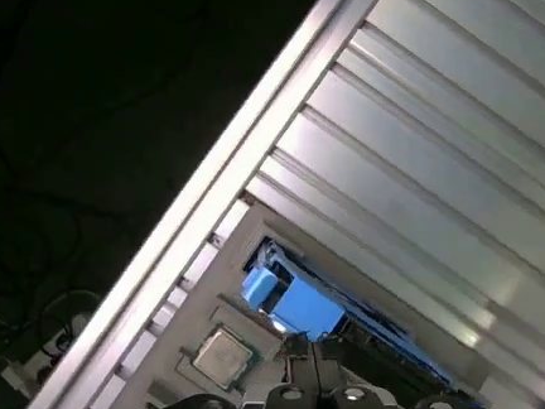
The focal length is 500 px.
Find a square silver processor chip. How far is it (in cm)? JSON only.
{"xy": [223, 359], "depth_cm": 34.8}
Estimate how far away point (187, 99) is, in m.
1.188
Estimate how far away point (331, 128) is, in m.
0.377
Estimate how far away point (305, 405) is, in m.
0.107
